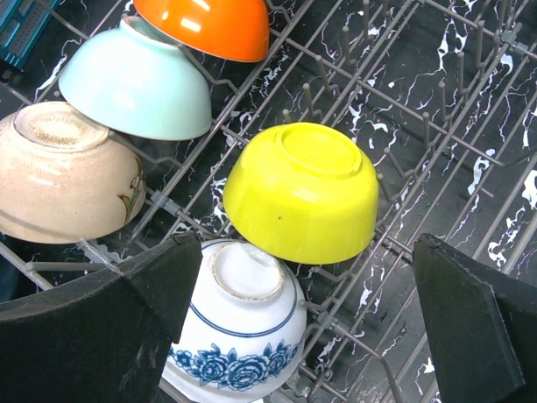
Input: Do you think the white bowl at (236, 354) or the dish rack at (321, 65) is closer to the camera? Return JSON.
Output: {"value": "white bowl"}
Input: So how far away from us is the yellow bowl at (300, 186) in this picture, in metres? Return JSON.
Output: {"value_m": 0.228}
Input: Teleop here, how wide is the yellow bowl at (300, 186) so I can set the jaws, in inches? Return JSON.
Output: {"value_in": 4.0}
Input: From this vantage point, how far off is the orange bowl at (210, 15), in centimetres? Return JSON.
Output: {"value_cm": 29.3}
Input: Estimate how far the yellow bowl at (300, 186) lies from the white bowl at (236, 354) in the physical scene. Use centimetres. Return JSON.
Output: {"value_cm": 10.3}
